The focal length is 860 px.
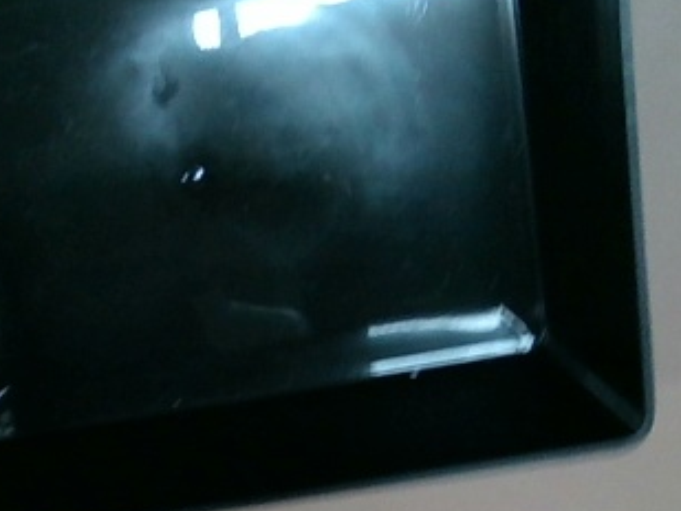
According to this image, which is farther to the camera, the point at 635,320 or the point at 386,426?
the point at 386,426

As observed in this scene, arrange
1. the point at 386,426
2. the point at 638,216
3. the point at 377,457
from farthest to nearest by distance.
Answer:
the point at 386,426 > the point at 377,457 > the point at 638,216

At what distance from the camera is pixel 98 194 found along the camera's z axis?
1.298 ft

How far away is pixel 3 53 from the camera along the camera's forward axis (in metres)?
0.382

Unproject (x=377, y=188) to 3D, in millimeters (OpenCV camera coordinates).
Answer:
(16, -30, 405)

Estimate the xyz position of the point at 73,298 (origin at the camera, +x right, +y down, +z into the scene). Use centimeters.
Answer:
(-13.0, 2.1, 40.5)

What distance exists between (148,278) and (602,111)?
20.8 centimetres

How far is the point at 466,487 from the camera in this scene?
1.426ft

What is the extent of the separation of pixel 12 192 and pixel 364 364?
18.8 centimetres

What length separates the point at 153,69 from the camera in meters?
0.387

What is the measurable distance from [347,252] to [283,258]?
0.099ft

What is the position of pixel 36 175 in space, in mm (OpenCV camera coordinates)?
(-142, -38, 392)

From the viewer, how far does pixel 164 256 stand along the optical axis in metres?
0.403

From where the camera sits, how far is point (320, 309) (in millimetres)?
414

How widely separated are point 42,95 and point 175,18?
0.069 meters

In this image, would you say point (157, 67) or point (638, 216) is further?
point (157, 67)

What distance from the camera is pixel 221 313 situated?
411 millimetres

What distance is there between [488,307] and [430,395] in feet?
0.179

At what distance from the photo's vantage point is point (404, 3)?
1.282 ft

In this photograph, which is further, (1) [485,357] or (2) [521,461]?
(1) [485,357]

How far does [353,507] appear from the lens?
433mm

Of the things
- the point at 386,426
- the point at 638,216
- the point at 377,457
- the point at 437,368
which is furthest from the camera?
the point at 437,368

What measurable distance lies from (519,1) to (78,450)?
284mm
